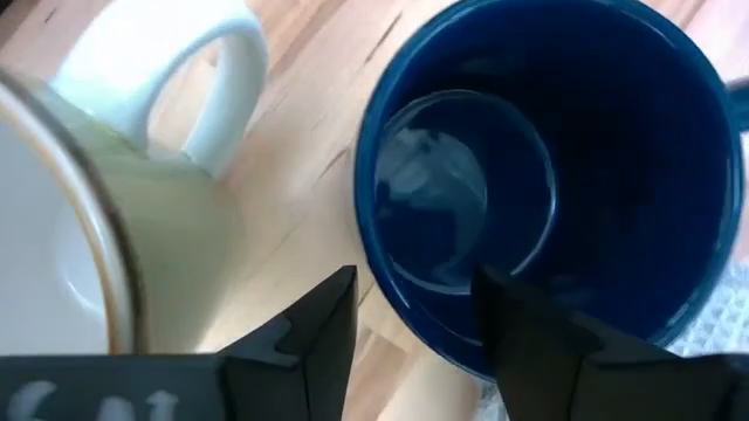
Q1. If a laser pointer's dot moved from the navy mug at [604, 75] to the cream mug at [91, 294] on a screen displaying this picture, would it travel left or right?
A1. left

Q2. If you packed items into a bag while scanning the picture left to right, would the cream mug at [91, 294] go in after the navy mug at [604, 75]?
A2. no

